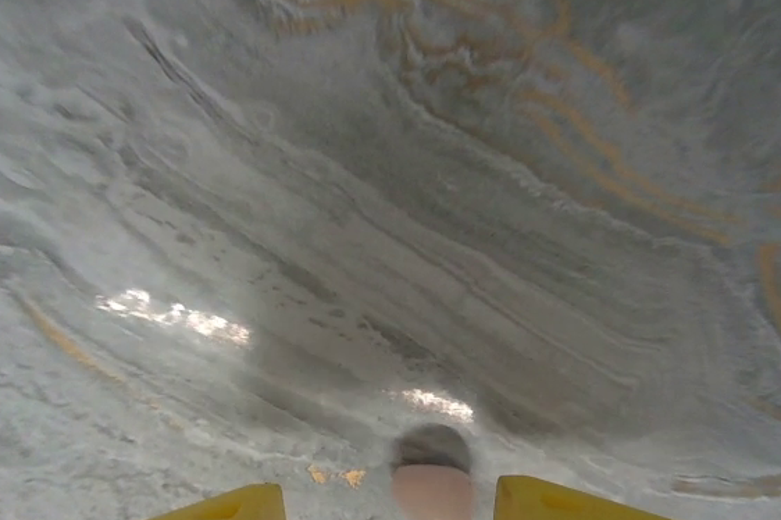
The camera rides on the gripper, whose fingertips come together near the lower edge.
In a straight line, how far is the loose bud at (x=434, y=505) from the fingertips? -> The loose bud at (x=434, y=505) lies roughly 1.2 cm from the fingertips.
